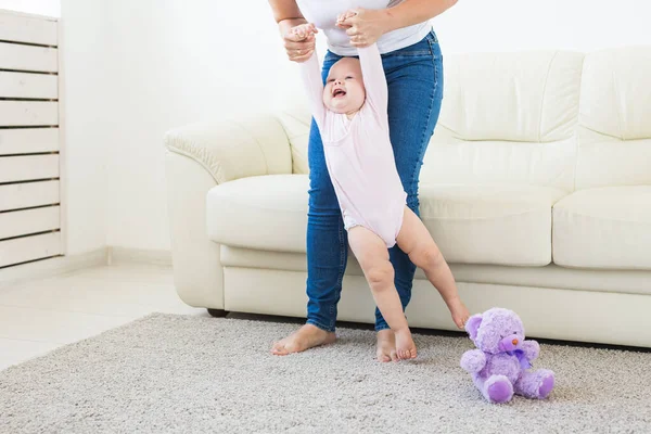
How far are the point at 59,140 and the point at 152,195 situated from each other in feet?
1.46

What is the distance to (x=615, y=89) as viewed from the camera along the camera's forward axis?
248 cm

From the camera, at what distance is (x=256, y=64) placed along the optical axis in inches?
127

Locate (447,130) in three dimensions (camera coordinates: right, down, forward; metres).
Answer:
(0.39, -0.28, 2.65)

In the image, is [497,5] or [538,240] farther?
[497,5]

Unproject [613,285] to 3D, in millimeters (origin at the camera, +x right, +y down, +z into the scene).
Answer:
(692, 165, 1972)

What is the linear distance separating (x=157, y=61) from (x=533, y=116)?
5.25 ft

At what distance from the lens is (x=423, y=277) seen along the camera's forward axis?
215 cm

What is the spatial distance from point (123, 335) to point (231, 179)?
0.55 metres

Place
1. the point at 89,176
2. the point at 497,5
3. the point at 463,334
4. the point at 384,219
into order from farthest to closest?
the point at 89,176
the point at 497,5
the point at 463,334
the point at 384,219

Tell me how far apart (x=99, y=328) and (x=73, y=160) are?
3.70 feet

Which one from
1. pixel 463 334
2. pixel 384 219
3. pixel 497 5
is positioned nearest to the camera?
pixel 384 219

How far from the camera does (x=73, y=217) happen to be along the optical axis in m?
3.32

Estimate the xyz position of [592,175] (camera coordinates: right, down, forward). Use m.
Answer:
(0.80, -0.12, 2.45)

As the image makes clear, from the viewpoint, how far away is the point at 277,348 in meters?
2.00

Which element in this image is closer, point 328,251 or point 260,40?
point 328,251

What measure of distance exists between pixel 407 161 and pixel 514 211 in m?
0.30

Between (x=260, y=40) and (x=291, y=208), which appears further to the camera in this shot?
(x=260, y=40)

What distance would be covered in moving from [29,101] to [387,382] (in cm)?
195

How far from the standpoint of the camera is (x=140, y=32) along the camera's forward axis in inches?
133

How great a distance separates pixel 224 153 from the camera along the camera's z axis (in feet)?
7.84

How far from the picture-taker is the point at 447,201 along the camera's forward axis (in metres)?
2.06

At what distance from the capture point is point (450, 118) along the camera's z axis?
8.68 ft
